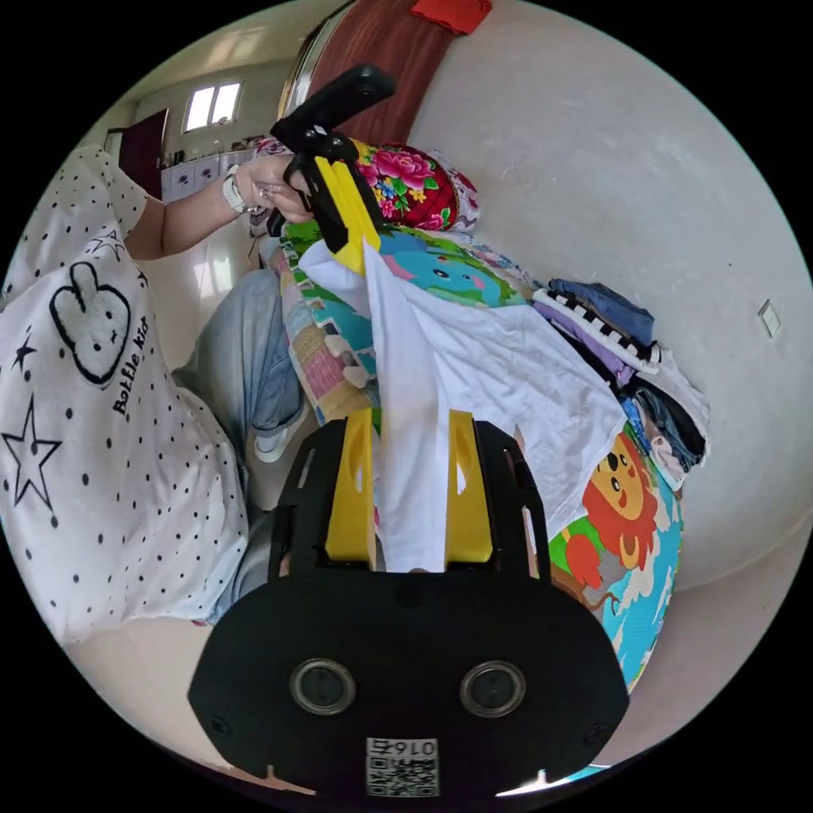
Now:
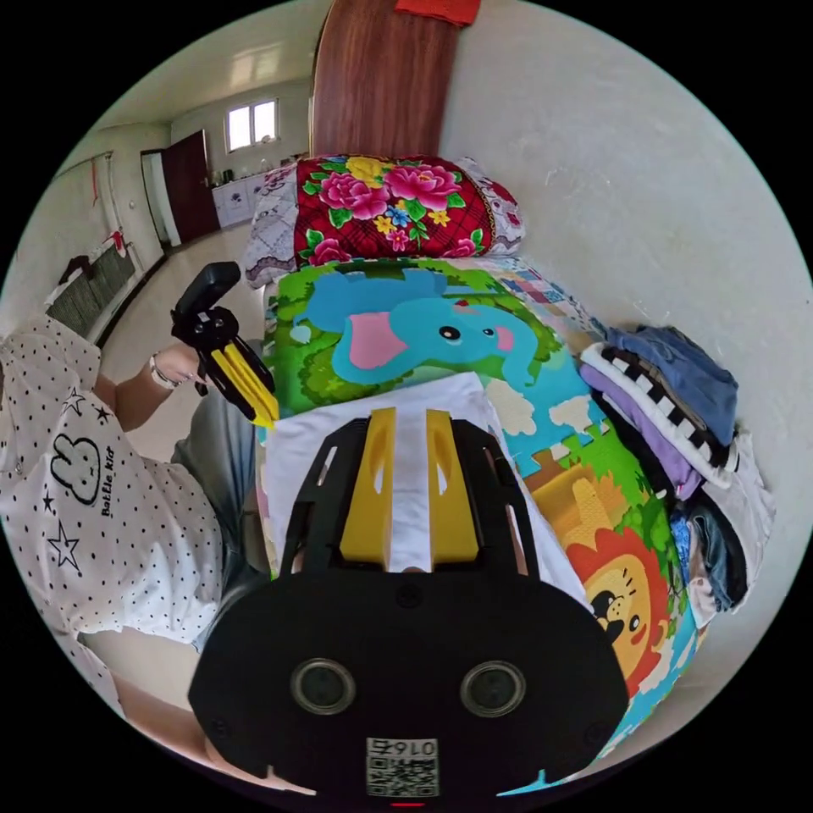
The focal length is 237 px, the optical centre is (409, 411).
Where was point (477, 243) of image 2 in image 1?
[445, 219]
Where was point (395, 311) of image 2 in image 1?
[395, 255]
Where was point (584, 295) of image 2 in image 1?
[528, 264]
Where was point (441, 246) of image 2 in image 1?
[419, 217]
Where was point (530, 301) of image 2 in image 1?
[487, 265]
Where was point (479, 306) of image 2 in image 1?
[454, 261]
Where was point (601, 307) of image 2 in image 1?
[541, 272]
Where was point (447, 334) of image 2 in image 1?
[439, 274]
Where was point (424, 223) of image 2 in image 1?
[406, 198]
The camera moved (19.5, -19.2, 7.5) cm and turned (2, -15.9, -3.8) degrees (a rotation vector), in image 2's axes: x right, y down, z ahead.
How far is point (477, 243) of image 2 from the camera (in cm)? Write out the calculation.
In image 1: (445, 219)
Lens distortion: too large to triangulate
Depth ≈ 72.1 cm
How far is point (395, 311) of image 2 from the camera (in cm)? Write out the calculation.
In image 1: (395, 255)
Lens distortion: too large to triangulate
Depth ≈ 52.9 cm
